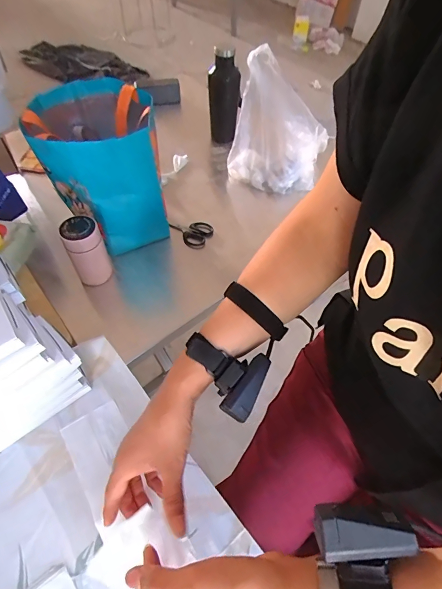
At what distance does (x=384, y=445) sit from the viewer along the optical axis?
38.6 cm

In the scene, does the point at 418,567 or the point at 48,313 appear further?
the point at 48,313

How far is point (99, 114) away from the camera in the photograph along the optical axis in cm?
73.3

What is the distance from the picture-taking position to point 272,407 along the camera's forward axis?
0.503 meters

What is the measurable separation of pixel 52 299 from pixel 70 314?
0.059 meters

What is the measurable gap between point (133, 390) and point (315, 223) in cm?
34.5

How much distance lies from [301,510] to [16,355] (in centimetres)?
36.9

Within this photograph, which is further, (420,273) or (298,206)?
(298,206)

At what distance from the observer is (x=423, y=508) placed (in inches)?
14.07

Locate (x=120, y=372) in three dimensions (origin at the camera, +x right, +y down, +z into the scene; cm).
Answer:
(-14.8, 11.5, 52.3)

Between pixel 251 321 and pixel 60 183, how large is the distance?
1.483 ft

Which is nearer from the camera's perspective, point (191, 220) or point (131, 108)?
point (131, 108)

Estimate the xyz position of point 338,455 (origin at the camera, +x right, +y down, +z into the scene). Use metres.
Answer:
(0.150, 0.205, 0.453)

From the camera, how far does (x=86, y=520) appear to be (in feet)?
1.387

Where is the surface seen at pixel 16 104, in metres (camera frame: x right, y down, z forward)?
(-0.515, -0.478, 0.891)

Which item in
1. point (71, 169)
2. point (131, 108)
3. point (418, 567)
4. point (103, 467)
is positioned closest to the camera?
point (418, 567)

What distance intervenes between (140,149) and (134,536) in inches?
21.36

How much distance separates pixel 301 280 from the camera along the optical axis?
37.6 centimetres

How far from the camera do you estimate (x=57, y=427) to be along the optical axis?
484mm

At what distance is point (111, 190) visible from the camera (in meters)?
0.637

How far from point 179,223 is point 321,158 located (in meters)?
0.429

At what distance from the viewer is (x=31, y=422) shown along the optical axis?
1.528 ft

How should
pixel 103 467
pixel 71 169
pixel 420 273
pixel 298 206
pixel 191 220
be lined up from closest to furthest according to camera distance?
pixel 420 273 < pixel 298 206 < pixel 103 467 < pixel 71 169 < pixel 191 220
